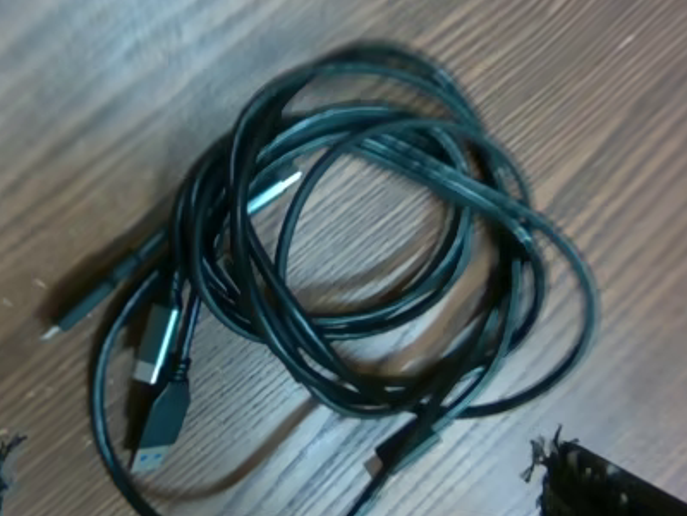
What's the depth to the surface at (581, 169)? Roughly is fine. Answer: That's 0.23 metres.
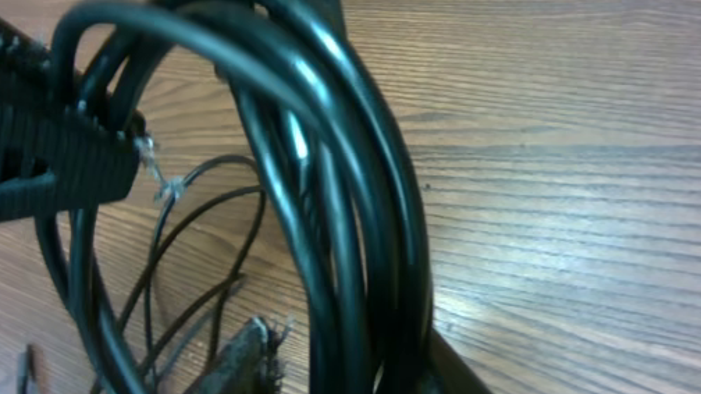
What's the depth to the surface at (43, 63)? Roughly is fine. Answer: That's 0.09 metres.
